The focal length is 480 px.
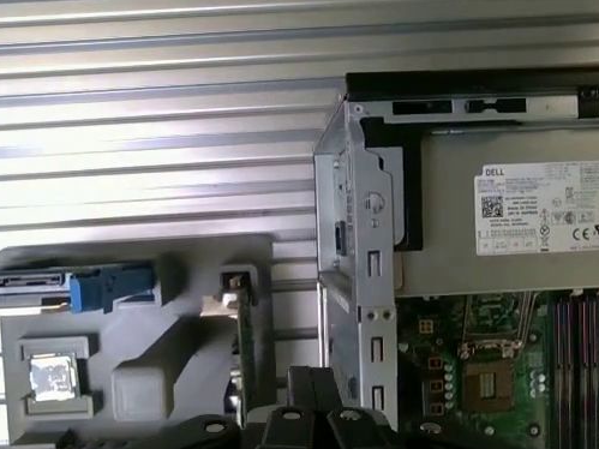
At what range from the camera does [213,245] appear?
37.2 centimetres

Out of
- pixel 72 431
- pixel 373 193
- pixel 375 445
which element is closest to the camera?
pixel 375 445

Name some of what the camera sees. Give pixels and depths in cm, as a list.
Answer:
- grey holder (131, 307): 36.2 cm
- hard drive (13, 286): 21.8 cm

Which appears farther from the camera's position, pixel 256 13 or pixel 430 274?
pixel 256 13

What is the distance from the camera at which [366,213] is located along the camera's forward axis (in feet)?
0.687

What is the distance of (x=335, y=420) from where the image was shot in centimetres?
11.6

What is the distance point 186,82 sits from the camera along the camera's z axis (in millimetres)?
375

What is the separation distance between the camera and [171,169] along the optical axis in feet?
1.226

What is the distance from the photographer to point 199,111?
1.232ft

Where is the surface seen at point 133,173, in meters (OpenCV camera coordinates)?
(-0.131, -0.040, 0.372)

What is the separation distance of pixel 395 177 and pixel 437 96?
4.1 cm

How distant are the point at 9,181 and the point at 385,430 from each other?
0.369 m

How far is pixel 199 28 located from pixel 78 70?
0.332 feet

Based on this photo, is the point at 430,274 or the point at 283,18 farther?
the point at 283,18

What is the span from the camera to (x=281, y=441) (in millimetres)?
100

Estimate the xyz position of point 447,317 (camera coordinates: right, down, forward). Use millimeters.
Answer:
(114, 72, 368)

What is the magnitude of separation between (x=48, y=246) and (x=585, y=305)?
42.4 cm

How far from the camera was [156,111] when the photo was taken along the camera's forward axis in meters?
0.374
